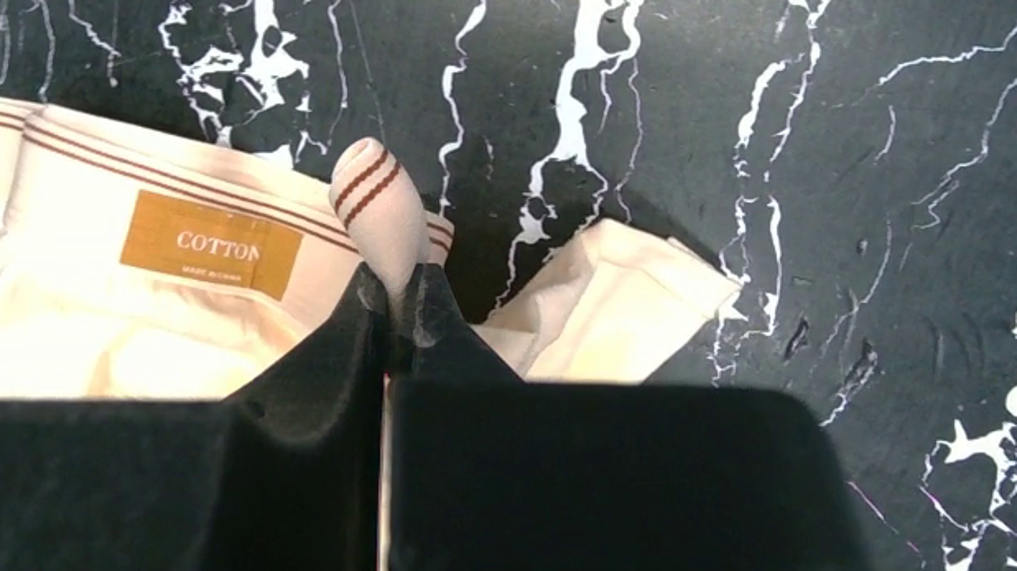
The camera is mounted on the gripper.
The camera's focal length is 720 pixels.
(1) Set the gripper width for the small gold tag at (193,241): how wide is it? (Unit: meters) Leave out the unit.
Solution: 0.024
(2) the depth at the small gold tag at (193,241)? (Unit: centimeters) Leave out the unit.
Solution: 23.5
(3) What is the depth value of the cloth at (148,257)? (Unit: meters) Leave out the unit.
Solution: 0.236
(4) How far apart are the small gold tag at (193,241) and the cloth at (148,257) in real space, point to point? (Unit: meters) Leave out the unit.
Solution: 0.016
